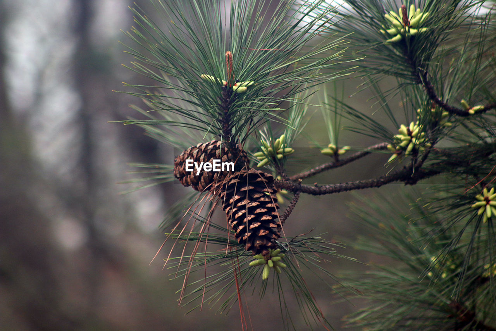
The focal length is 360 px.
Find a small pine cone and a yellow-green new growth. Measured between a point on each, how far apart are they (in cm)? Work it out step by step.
Small pine cone: at (252, 210), depth ≈ 30.9 cm
Yellow-green new growth: at (223, 83), depth ≈ 32.0 cm
Gap in the image plane ≈ 11.5 cm
Depth gap = 32.0 - 30.9 = 1.1 cm
Total distance = √(gap in the image plane² + depth gap²) = √(11.5² + 1.1²) = 11.6 cm
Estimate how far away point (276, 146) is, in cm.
39.5
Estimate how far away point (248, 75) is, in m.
0.326
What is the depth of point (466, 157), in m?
0.400
